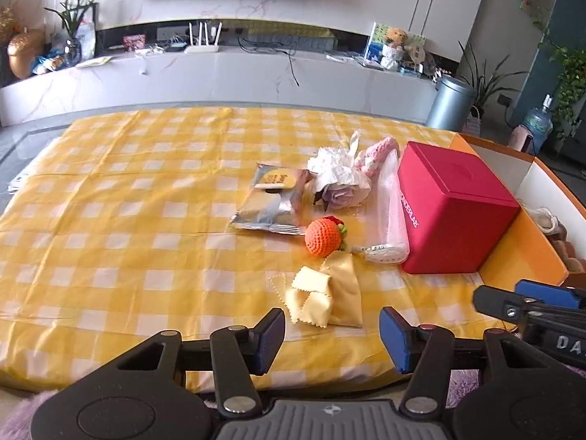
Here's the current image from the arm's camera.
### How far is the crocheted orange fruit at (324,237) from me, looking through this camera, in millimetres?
~323 millimetres

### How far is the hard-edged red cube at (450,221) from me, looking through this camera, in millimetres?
~303 millimetres

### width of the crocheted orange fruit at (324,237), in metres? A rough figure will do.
~0.05 metres

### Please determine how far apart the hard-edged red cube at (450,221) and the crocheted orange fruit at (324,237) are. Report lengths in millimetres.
~132 millimetres

